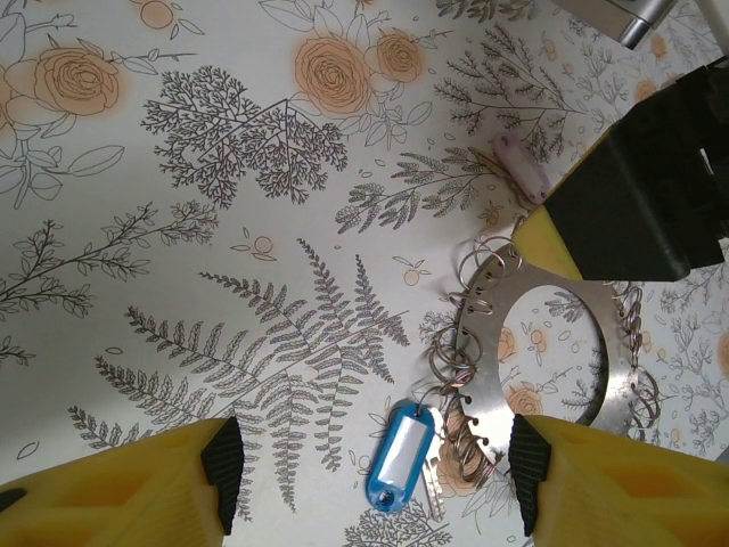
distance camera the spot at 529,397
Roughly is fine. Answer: 0.24 m.
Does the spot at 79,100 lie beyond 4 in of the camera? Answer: Yes.
